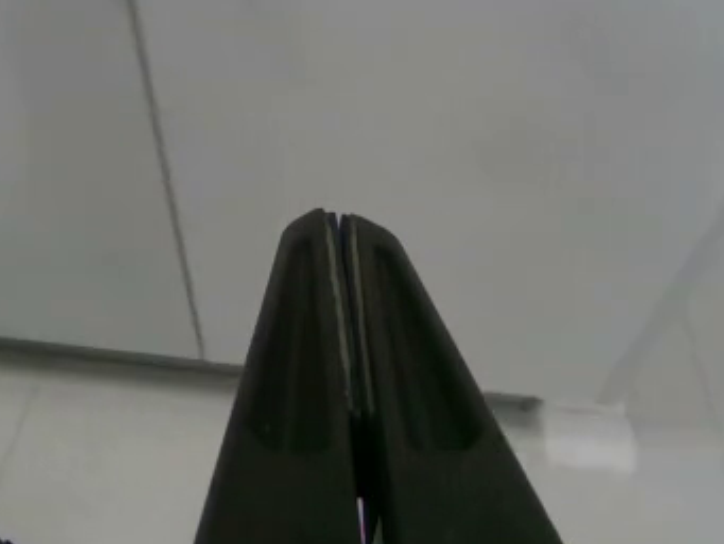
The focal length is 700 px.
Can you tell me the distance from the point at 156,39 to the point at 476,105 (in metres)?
0.217

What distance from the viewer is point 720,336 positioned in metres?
0.942

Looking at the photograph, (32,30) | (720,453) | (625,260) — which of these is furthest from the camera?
(720,453)

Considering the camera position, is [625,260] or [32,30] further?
[625,260]

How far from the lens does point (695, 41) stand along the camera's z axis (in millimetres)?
440

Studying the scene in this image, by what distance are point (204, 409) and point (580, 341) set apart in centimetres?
41.1

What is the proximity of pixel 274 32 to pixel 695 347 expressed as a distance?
2.378 feet

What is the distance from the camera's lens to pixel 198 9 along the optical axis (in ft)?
1.391

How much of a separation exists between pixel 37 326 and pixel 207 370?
0.201m

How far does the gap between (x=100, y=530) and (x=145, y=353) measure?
0.201 metres

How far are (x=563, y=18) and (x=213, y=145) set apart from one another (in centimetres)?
25.1

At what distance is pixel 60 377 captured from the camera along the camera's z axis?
2.617 ft

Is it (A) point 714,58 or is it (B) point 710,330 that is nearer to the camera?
(A) point 714,58

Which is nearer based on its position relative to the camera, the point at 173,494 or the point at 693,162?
the point at 693,162

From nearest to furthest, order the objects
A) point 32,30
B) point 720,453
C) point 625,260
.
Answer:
point 32,30
point 625,260
point 720,453

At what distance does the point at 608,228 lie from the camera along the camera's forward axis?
569 mm

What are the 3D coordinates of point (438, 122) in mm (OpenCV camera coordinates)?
(52, -103, 489)

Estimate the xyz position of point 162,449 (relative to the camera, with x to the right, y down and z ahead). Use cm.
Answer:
(-22.2, 19.8, 75.8)

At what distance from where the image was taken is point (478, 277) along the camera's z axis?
620mm

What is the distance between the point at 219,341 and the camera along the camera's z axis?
0.727m

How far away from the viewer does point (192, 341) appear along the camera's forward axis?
28.81 inches

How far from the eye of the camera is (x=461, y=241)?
583mm

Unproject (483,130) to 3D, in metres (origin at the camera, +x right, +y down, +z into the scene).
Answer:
(0.082, -0.098, 0.494)
